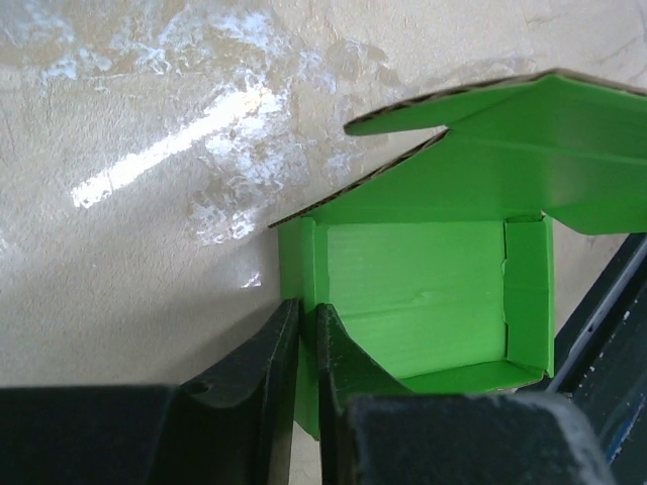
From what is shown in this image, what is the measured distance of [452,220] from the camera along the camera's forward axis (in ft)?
0.647

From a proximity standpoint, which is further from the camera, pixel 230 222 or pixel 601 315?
pixel 601 315

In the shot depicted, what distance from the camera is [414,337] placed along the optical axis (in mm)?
191

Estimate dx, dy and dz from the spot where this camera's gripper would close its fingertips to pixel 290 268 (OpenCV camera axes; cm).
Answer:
(-0.7, -1.6, 0.5)

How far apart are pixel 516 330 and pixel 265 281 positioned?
0.468 feet

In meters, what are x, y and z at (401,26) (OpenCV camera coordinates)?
(0.036, -0.109, 0.194)

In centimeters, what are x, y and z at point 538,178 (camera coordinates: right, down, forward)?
(6.6, -2.1, 12.5)

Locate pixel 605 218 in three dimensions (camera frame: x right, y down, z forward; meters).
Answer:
(0.122, -0.012, 0.173)

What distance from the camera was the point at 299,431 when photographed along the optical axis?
0.168 meters

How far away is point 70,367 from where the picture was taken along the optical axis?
0.422 ft

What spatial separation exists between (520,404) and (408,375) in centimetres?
16.7

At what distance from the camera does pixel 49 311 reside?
0.126 meters

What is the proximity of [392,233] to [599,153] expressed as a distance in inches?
3.73

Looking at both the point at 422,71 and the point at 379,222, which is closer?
the point at 379,222

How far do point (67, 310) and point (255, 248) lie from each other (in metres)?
0.067

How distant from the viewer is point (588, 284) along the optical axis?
0.897ft

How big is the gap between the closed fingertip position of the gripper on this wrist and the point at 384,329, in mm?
51

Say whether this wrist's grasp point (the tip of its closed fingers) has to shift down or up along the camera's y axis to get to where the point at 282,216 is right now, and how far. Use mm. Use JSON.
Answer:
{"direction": "up", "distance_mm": 36}

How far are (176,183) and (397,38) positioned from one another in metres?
0.129

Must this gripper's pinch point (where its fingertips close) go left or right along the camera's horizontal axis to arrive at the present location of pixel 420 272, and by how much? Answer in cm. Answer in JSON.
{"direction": "right", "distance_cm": 5.2}

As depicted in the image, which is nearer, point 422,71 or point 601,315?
point 422,71

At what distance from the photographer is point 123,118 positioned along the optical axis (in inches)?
5.36

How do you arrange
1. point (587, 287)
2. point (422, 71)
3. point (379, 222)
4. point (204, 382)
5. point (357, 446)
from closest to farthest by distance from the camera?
point (357, 446) → point (204, 382) → point (379, 222) → point (422, 71) → point (587, 287)

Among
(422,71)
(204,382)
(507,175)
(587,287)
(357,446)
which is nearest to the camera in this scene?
(357,446)

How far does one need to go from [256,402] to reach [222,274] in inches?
3.67

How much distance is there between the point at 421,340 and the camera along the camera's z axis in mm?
193

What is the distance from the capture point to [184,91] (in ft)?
0.478
